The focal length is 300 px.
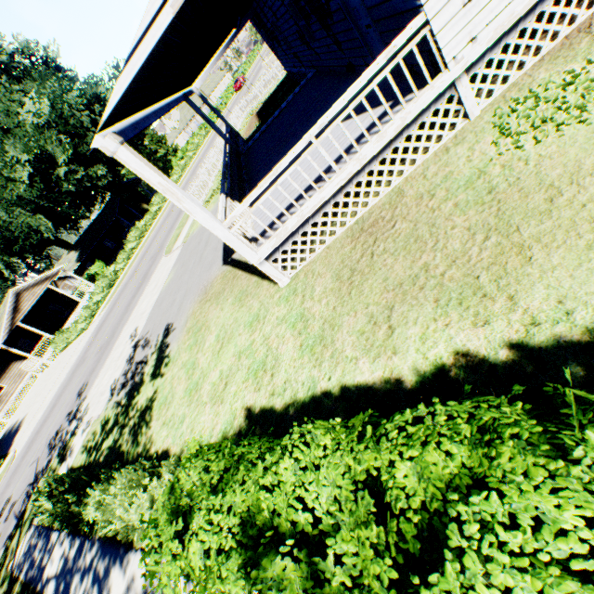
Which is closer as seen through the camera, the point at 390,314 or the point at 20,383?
the point at 390,314

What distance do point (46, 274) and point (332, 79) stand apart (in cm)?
3623

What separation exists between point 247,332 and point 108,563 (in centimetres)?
531

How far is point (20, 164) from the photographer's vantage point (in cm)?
2747

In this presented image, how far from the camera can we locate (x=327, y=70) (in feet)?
38.1

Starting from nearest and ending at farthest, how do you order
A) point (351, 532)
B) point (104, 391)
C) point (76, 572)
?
point (351, 532) → point (76, 572) → point (104, 391)

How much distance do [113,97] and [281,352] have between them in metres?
5.00

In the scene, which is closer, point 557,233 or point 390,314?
point 557,233

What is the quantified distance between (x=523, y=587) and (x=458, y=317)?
3.02 metres

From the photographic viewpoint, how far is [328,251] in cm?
664

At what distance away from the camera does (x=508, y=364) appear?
3145mm

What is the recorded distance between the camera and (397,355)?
13.4 ft

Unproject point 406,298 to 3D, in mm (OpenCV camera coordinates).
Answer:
(1664, 21, 4492)

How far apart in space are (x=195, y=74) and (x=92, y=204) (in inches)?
2480

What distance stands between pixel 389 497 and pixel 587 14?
8.06 metres

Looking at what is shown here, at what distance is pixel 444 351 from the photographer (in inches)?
145

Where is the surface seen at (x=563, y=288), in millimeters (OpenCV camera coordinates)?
(2841, -94, 3162)

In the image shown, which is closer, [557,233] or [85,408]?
[557,233]

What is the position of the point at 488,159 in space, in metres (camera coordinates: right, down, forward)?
(3.13, -2.25, 4.84)

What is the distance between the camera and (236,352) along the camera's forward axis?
7066 mm

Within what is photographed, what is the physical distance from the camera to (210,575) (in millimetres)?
2236

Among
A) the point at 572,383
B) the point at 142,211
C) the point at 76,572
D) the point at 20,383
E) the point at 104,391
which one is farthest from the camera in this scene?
the point at 142,211

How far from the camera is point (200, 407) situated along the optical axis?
6.83 m
